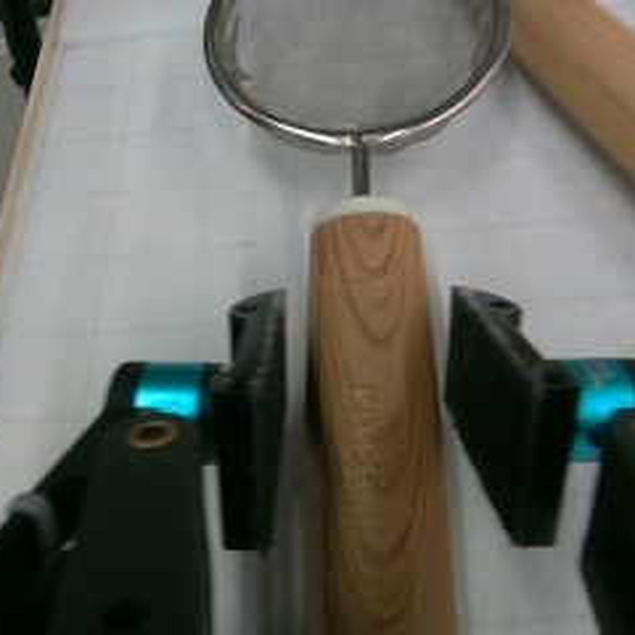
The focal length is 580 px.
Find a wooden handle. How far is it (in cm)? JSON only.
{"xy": [377, 541], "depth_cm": 8.3}
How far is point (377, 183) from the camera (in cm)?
13.9
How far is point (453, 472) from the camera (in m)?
0.11
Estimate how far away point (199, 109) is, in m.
0.16
